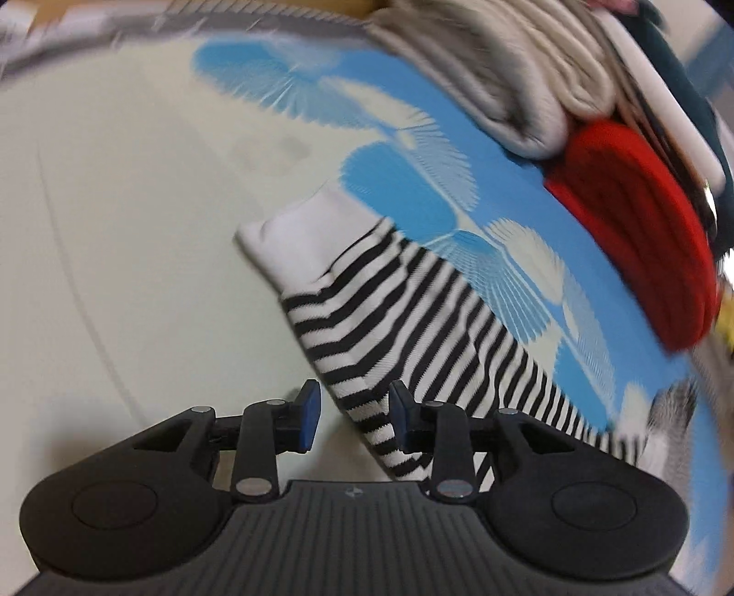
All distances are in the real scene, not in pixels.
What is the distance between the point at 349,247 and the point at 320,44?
49.9 centimetres

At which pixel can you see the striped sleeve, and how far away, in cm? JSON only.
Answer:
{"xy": [413, 321], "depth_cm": 23.9}

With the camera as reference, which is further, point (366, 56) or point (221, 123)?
point (366, 56)

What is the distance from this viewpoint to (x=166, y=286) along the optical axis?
180mm

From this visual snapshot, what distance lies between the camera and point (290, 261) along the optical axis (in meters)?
0.223

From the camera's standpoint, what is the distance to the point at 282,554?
43mm

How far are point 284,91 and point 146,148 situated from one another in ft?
0.638

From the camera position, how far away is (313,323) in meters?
0.205

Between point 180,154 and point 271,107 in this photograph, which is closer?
point 180,154

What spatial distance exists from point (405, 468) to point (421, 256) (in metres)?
0.165

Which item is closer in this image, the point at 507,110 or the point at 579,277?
the point at 579,277

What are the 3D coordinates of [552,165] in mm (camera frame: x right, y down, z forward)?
(433, -315, 631)

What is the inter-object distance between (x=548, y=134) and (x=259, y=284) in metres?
0.626

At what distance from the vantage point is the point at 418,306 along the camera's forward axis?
0.813ft

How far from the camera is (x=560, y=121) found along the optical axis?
524mm

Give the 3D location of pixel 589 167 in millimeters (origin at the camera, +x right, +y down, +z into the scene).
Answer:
(470, -284, 539)

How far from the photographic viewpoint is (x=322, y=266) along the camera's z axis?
0.759 ft

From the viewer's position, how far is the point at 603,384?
13.43 inches
